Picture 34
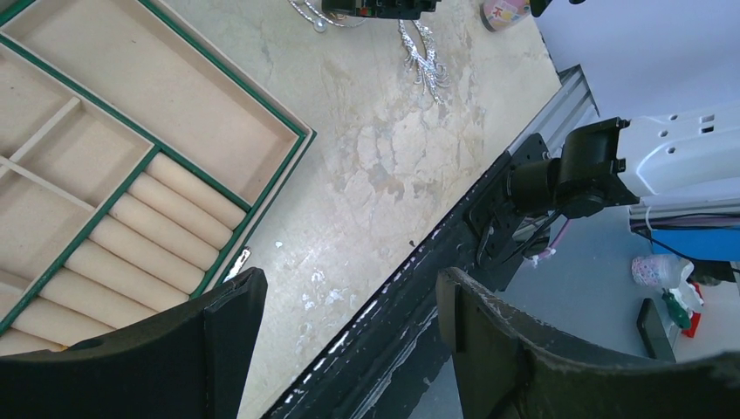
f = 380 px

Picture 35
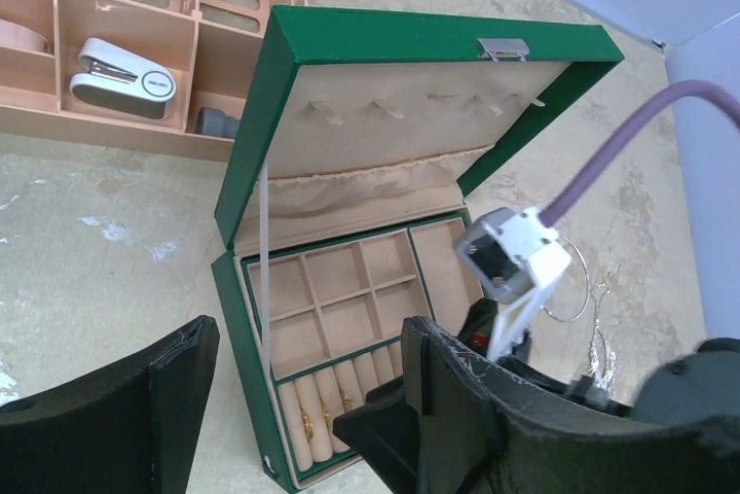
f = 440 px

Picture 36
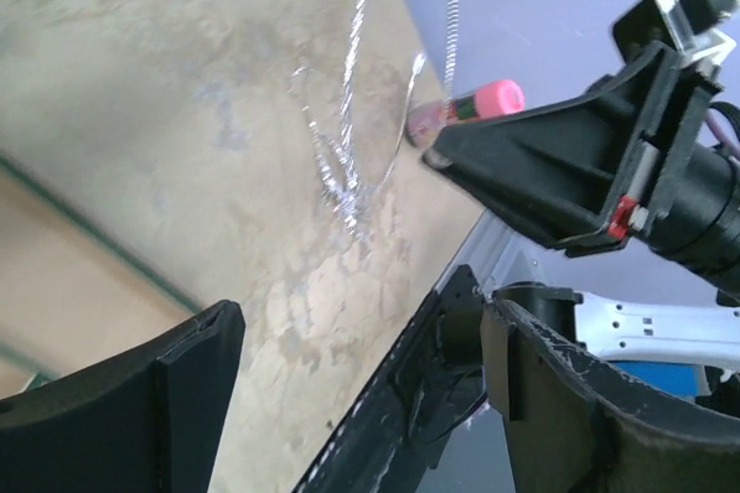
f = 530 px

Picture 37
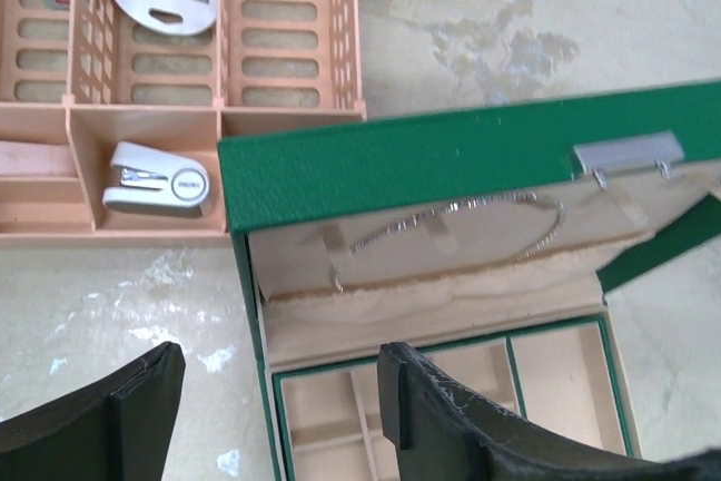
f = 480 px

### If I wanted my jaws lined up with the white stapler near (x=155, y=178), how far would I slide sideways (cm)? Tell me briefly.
Around 8.8 centimetres left.

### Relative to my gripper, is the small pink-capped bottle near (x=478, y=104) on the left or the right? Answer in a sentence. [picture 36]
For the small pink-capped bottle near (x=478, y=104), it's right.

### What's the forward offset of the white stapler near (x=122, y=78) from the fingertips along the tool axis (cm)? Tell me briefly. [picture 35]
About 20.8 centimetres along the axis.

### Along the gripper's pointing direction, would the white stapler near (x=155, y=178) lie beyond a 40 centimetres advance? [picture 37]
Nope.

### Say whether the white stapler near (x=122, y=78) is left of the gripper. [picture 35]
Yep.

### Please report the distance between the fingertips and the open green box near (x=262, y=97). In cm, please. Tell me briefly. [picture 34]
About 16.3 centimetres.

